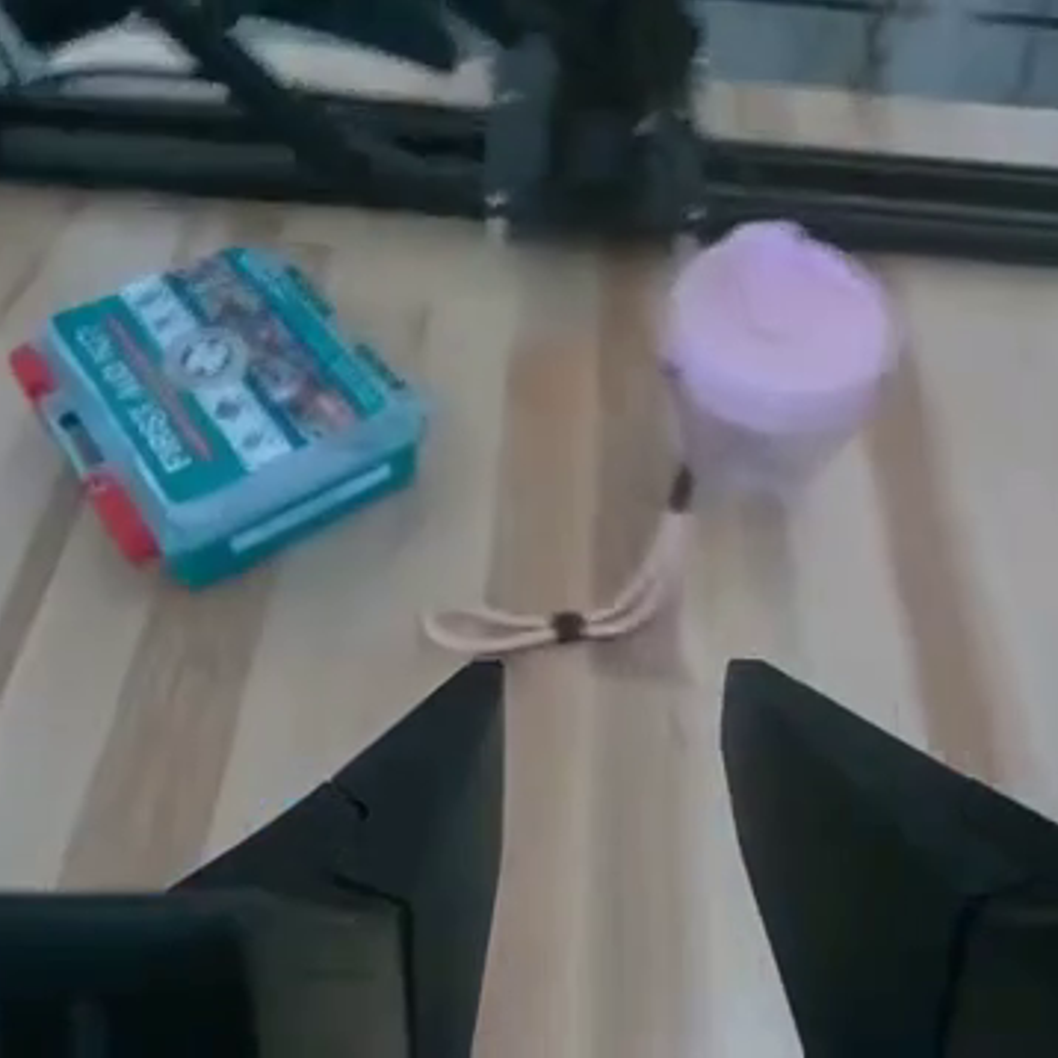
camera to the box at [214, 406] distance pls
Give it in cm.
39.1 centimeters
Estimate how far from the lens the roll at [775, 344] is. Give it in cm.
37.8 centimeters
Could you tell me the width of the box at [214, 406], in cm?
12.6 centimeters
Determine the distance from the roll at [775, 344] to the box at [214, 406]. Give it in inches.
9.0 inches
